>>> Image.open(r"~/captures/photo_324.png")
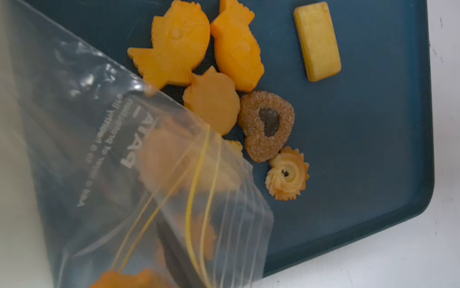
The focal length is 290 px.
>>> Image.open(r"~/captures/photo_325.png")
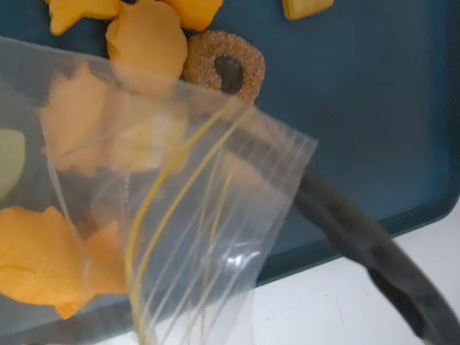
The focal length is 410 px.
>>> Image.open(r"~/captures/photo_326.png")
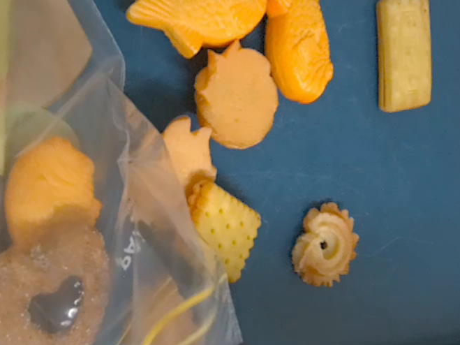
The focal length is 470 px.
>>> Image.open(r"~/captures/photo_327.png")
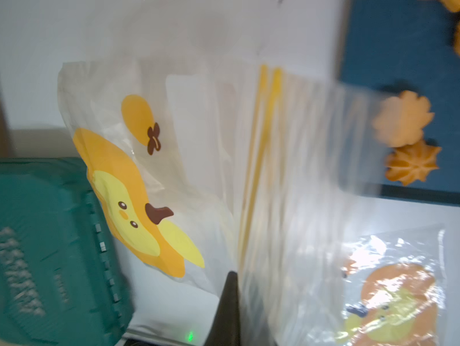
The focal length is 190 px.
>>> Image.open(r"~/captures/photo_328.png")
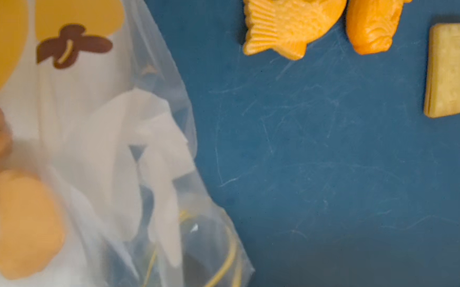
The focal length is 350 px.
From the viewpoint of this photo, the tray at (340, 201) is 9 inches away.
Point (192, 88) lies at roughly 7 inches from the camera.
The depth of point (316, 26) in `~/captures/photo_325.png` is 10 inches.
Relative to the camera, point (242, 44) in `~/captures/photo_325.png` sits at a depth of 9 inches.
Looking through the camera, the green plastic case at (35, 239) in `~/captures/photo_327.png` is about 9 inches away.
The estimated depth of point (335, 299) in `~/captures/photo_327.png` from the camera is 9 inches.
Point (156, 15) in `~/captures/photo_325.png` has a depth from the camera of 7 inches.
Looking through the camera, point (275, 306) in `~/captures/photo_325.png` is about 10 inches away.
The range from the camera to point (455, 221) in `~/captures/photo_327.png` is 7 inches.
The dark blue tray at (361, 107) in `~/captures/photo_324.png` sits 11 inches from the camera.
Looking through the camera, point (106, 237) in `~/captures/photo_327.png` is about 10 inches away.
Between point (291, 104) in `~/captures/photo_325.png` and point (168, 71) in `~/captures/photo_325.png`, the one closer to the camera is point (168, 71) in `~/captures/photo_325.png`.
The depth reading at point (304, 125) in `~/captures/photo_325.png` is 10 inches.
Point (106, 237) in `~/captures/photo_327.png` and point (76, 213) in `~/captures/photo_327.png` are 2 inches apart.
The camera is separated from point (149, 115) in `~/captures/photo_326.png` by 8 inches.
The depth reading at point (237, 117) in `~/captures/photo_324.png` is 8 inches.
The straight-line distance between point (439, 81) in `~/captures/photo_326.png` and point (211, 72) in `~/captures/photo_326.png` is 7 inches.
